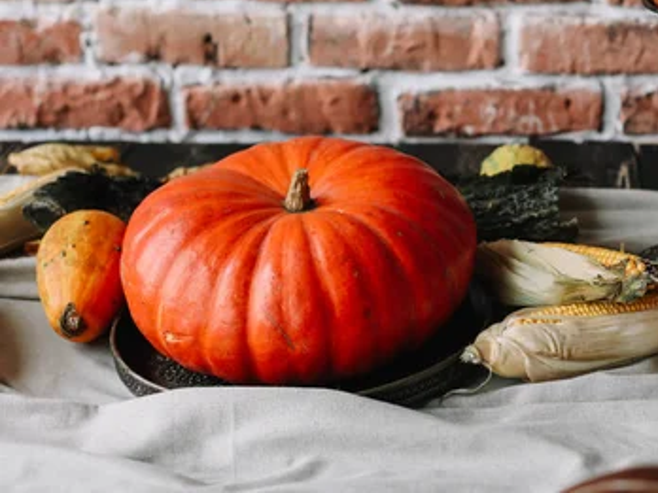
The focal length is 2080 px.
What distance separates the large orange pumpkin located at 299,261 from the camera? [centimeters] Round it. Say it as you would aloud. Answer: One hundred sixty-two centimetres
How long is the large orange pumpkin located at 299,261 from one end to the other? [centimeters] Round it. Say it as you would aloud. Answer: Twenty-eight centimetres
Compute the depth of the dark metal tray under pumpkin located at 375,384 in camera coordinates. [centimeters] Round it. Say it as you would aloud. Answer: One hundred sixty-five centimetres
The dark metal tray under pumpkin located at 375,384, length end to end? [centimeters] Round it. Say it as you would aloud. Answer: Twenty-nine centimetres
